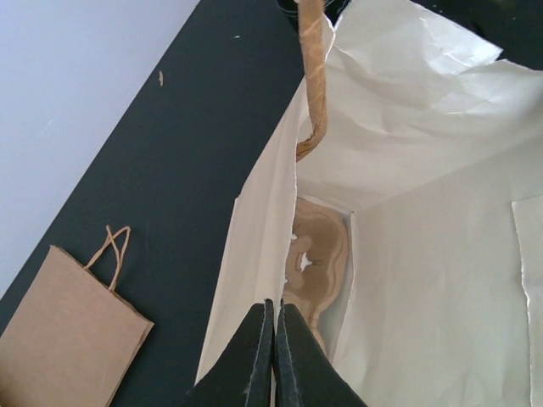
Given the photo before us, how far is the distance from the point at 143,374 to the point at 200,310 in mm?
106

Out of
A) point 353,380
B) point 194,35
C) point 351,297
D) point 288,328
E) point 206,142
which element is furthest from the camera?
point 194,35

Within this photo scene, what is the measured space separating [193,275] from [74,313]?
0.649 ft

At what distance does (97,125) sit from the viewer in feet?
2.048

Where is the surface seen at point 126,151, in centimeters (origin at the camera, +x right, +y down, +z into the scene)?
(-25.3, -9.6, 57.7)

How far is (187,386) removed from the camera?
37.8 cm

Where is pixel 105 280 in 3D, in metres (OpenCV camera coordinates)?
(-0.246, 0.109, 0.488)

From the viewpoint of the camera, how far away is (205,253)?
43.3 cm

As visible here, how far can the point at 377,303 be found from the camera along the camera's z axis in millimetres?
268

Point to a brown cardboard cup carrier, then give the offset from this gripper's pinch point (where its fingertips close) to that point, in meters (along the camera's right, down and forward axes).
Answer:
[316, 254], offset (0.040, 0.012, 0.215)

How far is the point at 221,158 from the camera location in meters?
0.481

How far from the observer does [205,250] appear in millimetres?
434

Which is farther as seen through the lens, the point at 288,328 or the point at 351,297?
the point at 351,297

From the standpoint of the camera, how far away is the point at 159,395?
388mm

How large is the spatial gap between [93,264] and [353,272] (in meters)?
0.407

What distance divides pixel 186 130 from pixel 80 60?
0.228m

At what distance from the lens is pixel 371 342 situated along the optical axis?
0.855 ft

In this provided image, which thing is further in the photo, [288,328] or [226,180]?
[226,180]
